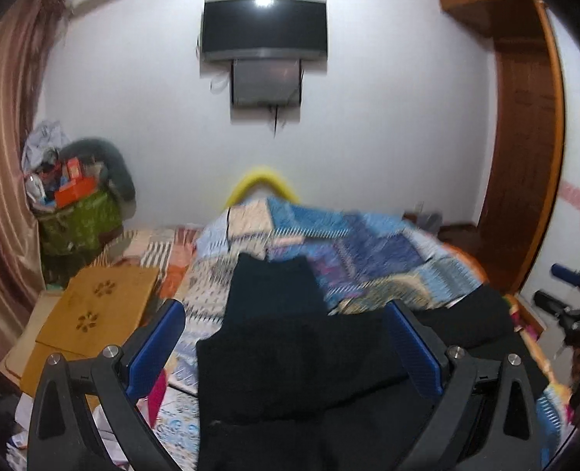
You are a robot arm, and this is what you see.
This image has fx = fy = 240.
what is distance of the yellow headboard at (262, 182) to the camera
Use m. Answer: I'd say 1.445 meters.
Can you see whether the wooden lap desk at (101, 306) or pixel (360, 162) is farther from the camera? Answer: Pixel (360, 162) is further.
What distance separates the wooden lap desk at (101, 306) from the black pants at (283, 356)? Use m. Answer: I'd say 0.506 meters.
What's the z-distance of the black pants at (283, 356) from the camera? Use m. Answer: It's roughly 0.330 meters from the lens.
